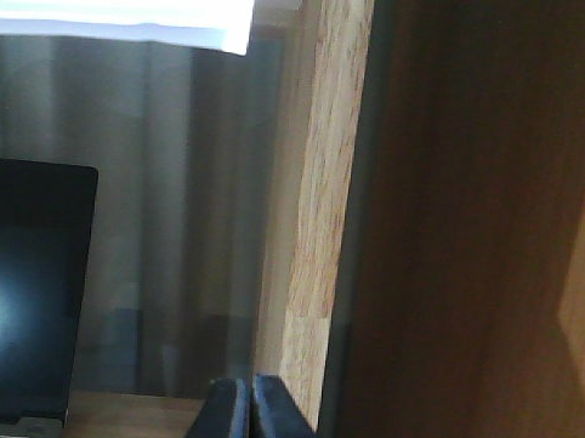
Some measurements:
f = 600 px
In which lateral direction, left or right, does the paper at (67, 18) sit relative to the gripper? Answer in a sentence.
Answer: From the hand's current position, the paper at (67, 18) is to the left.
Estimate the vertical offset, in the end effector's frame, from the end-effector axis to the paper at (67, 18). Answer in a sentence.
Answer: On the wrist cam picture, the paper at (67, 18) is away from where the fingers aim, vertically, by 79 millimetres up.
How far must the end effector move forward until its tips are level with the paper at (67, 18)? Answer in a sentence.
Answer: The forward distance from the fingertips along the gripper's axis to the paper at (67, 18) is 190 millimetres.
